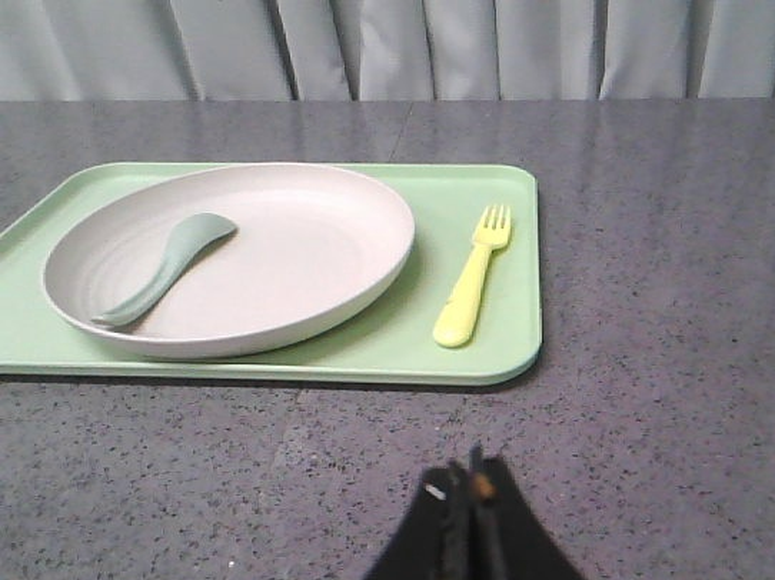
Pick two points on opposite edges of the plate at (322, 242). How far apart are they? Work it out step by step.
Real size ≈ 21.3 cm
Edge pixels: (47, 297), (413, 224)
Apparent size = sqrt((413 - 47)^2 + (297 - 224)^2) = 373 px
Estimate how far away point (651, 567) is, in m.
0.279
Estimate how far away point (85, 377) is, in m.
0.387
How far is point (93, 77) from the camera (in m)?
0.773
